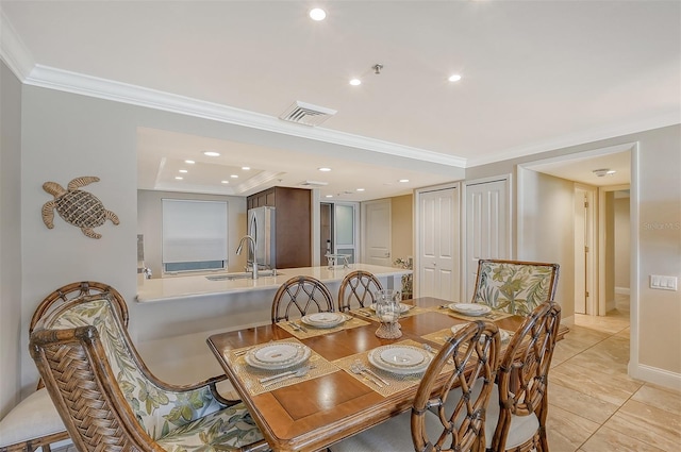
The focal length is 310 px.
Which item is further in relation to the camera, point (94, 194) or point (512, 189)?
point (512, 189)

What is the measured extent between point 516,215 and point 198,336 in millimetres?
3680

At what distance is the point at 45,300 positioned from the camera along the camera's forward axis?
5.96ft

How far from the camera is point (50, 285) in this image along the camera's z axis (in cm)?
188

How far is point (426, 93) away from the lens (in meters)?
2.20

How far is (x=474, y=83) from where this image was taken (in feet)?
6.80

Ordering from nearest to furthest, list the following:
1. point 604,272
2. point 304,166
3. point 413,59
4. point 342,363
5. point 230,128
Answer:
point 342,363 → point 413,59 → point 230,128 → point 304,166 → point 604,272

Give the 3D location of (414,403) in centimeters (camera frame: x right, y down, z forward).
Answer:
(23, 55, 94)

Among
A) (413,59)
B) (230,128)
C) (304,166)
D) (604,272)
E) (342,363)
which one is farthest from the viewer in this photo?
(604,272)

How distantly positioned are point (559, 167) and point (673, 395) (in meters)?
2.36

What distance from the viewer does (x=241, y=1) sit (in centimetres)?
134

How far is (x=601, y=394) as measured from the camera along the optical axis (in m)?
2.57

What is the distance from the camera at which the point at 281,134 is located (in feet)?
9.18

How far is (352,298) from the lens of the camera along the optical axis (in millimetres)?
3320

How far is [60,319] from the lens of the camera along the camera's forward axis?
1.04m

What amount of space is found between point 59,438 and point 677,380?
14.5 feet

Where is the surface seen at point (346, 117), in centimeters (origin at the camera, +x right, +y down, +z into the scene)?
(5, -95, 268)

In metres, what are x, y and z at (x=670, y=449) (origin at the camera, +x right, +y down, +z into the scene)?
(2.07, 1.40, 1.92)

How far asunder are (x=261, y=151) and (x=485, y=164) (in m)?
2.98

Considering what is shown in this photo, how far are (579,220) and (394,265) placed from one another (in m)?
3.42

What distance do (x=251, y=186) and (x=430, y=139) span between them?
326cm

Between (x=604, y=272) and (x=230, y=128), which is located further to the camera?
(x=604, y=272)
